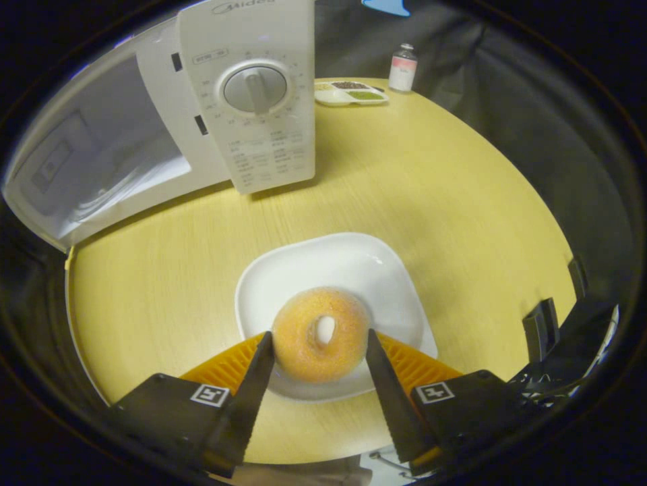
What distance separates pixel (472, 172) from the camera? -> Maybe 0.245 m.
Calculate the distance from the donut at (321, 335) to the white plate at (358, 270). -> Somewhere around 0.068 m.
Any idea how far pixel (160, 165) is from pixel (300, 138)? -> Somewhere around 0.176 m.
